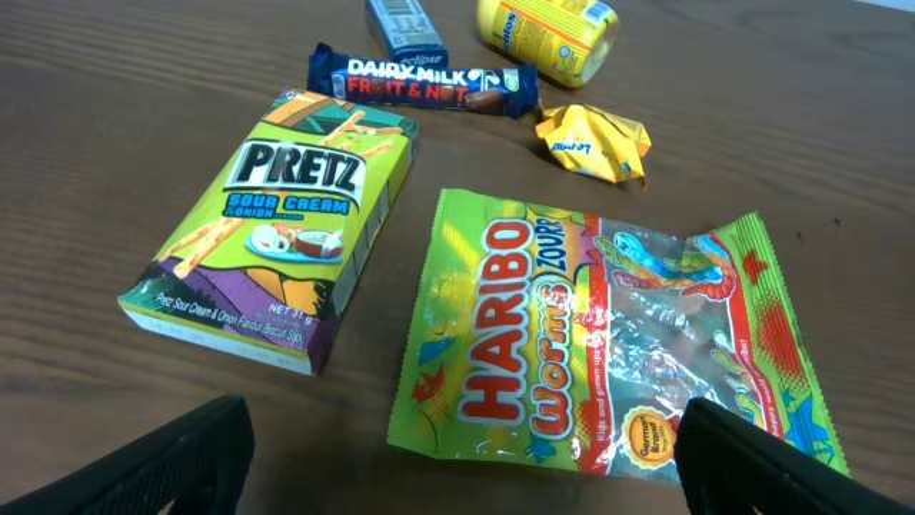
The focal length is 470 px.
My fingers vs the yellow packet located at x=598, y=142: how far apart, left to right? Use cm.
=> Maybe 8.2 cm right.
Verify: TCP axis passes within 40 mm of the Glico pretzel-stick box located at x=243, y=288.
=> no
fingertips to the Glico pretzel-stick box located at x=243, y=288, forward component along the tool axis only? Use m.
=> Roughly 0.090 m.
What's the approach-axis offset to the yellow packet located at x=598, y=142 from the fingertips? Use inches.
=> Around 8.2 in forward.
